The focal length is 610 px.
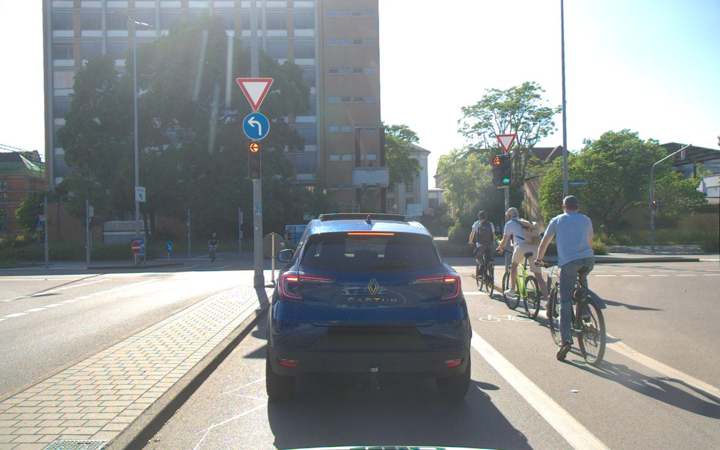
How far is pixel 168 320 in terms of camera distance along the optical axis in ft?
29.2

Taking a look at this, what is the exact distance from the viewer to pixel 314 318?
4831 millimetres

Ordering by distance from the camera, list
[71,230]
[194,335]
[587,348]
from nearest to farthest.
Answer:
[587,348] → [194,335] → [71,230]

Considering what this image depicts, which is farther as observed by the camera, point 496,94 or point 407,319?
point 496,94

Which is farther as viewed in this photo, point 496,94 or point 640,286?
point 496,94

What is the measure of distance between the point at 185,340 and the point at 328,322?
3316 mm

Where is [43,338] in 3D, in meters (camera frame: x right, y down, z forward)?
(-4.47, 1.54, 8.39)

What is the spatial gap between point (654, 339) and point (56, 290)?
1486 centimetres

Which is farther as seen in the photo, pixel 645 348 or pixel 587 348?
pixel 645 348

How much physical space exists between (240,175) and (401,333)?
50.4m

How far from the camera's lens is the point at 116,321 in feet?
31.5

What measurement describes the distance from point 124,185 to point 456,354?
2020 inches

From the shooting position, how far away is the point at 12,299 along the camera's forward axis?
46.4ft

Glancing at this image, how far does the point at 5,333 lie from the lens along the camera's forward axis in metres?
9.14

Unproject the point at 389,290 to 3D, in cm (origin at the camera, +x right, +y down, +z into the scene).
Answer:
(18, 53, 484)

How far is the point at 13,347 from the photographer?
787 cm

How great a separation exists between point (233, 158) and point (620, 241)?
31.7 metres

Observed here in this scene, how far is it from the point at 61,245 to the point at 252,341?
188 ft

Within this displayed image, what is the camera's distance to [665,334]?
8.59 m

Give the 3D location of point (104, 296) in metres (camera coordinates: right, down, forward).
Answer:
(-6.06, 1.67, 14.05)

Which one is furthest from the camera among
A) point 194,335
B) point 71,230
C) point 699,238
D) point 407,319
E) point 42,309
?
point 71,230

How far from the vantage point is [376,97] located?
7991cm

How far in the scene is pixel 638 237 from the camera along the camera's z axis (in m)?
45.3
